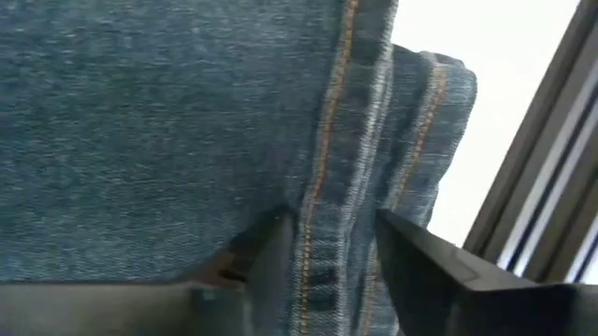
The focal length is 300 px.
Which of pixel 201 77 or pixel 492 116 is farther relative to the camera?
pixel 492 116

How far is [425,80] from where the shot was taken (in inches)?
4.22

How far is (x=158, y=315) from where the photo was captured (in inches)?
1.37

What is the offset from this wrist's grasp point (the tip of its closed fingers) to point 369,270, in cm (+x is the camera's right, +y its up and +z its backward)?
(1.7, -2.1, -0.9)

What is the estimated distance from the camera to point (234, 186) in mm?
103

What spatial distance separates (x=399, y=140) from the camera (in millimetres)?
110

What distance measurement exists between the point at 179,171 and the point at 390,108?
7.5 centimetres

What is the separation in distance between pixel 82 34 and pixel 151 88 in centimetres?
2.3

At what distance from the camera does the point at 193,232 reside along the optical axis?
10.2cm

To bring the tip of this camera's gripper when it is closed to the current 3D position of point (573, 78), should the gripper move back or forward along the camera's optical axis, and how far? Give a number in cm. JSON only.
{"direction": "forward", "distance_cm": 3.3}

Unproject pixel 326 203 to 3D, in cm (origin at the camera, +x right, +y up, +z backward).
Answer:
(0.9, -1.2, -10.6)

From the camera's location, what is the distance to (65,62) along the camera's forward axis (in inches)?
3.47

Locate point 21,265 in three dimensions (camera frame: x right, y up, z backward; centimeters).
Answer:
(-8.7, -3.0, -9.3)

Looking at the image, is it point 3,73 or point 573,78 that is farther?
point 573,78

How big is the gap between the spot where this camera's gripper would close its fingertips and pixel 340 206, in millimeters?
7

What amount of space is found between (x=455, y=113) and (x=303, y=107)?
0.184 feet

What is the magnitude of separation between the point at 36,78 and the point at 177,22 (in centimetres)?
4.4

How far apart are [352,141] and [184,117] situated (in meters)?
0.06

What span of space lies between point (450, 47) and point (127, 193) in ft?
0.43

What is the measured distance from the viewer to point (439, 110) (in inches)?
4.28

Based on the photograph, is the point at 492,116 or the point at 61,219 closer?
the point at 61,219

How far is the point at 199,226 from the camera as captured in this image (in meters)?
0.10

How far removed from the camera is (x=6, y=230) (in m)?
0.09

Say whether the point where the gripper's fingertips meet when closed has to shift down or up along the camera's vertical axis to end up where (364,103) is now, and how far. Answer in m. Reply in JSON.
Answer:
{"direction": "up", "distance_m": 0.041}

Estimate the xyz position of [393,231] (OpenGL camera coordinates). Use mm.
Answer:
(27, -18, -88)
